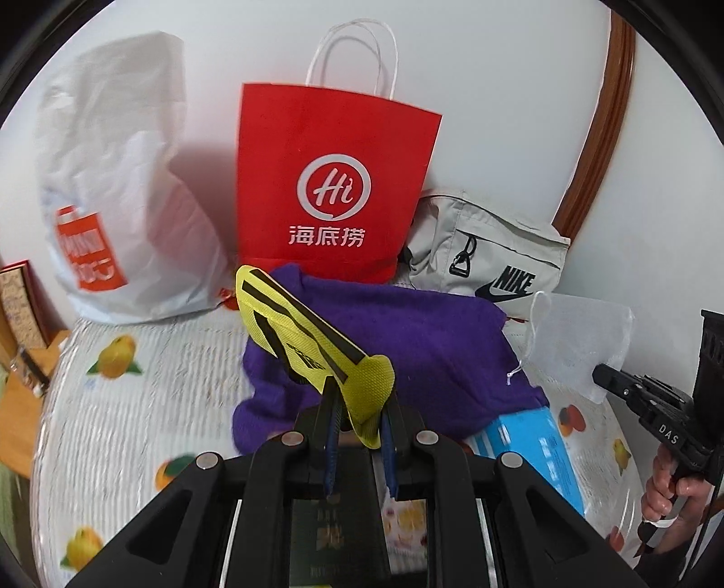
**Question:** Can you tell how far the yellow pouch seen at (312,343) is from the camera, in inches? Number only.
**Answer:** 5

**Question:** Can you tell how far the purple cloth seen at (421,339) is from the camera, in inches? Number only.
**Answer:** 15

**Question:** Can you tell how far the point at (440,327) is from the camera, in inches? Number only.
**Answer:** 15

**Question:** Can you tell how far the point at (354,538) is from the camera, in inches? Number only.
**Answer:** 6

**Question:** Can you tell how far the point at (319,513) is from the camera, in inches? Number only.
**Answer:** 6

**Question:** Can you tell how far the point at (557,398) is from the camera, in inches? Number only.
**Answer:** 14

